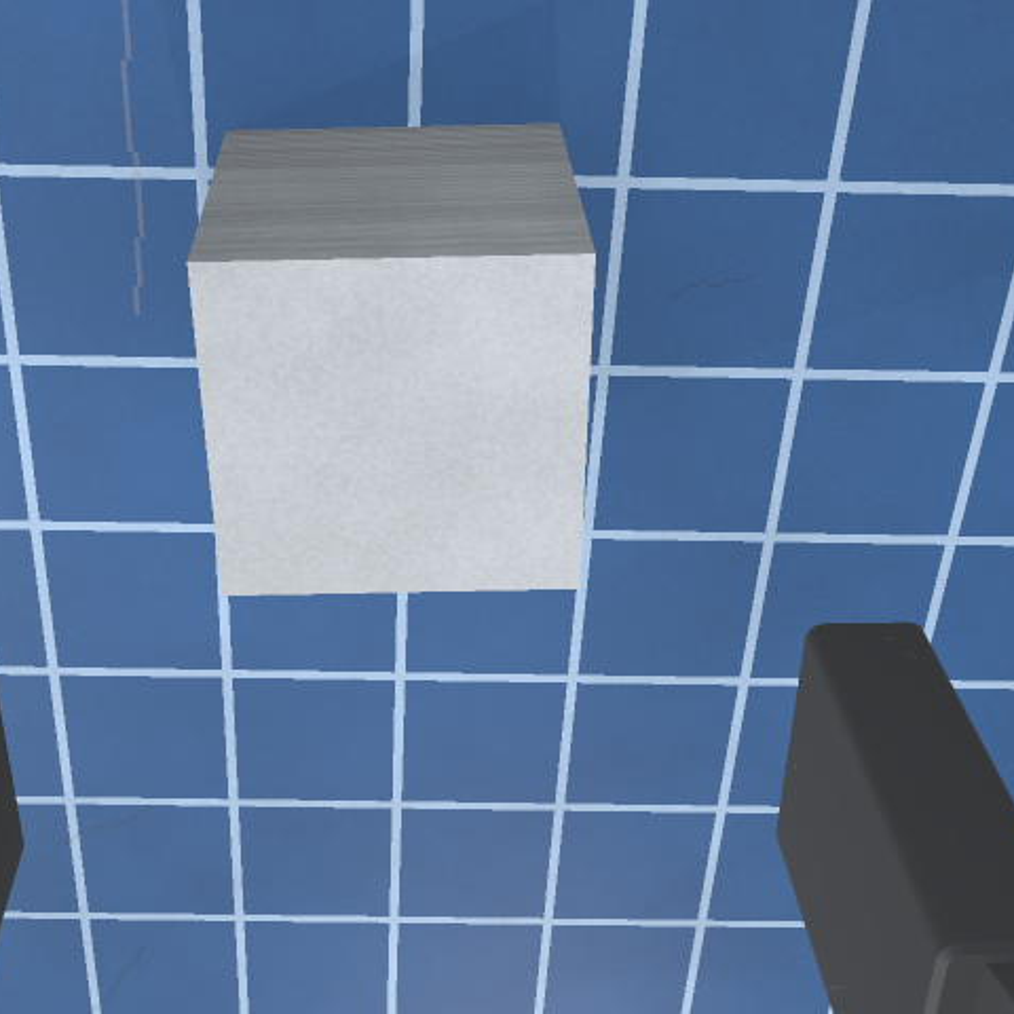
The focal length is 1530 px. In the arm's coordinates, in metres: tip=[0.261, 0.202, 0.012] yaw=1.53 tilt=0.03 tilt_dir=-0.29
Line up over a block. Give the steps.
Block: pixel (393, 360)
Going straight down, the gripper lands at: (399, 356)
Error right in the picture ≈ 0.000 m
Error up in the picture ≈ 0.000 m
Picture right, in the arm's axes = (cos(yaw), sin(yaw)) = (cos(1.53), sin(1.53)) = (0.041, 0.999)
Picture up, in the arm's axes = (-sin(yaw), cos(yaw)) = (-0.999, 0.041)
Move = error right × picture right + error up × picture up = 0.000 × (0.041, 0.999) + 0.000 × (-0.999, 0.041) = (0.000, 0.000) m
Target = tip + move = (0.261, 0.202) + (0.000, 0.000) = (0.261, 0.202) m
Distance to move = √(0.000² + 0.000²) = 0.000 m
Lined up to begin with (within 0.02 m)? 0.000 < 0.02, so yes
